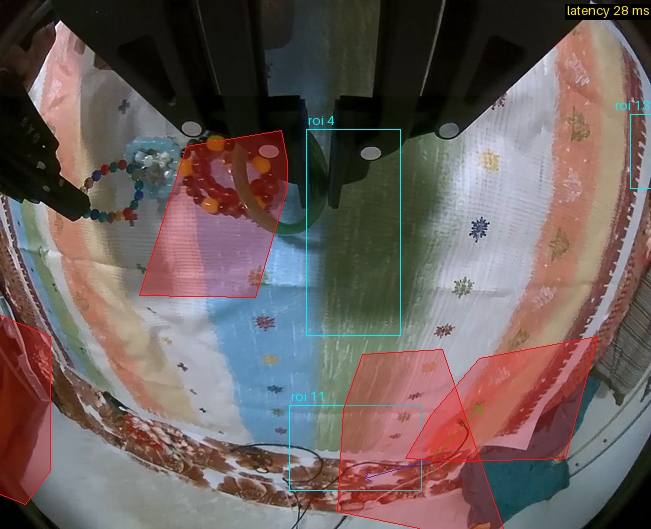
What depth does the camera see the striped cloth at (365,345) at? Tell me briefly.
Roughly 0.251 meters from the viewpoint.
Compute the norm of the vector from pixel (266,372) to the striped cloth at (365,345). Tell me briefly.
Estimated: 0.128 meters.
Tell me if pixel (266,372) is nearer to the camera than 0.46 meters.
yes
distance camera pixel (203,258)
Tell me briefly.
I'd estimate 0.217 meters.
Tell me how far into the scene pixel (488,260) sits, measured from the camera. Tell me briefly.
Roughly 0.196 meters from the viewpoint.
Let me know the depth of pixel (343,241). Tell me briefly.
It's roughly 0.202 meters from the lens.
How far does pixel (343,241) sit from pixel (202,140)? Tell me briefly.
Just about 0.144 meters.
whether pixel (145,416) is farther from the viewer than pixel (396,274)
yes
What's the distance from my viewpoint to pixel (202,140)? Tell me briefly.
It's about 0.168 meters away.
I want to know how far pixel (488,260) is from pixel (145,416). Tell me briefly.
Around 0.750 meters, point to point.
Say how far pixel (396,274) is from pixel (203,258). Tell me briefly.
The distance is about 0.176 meters.
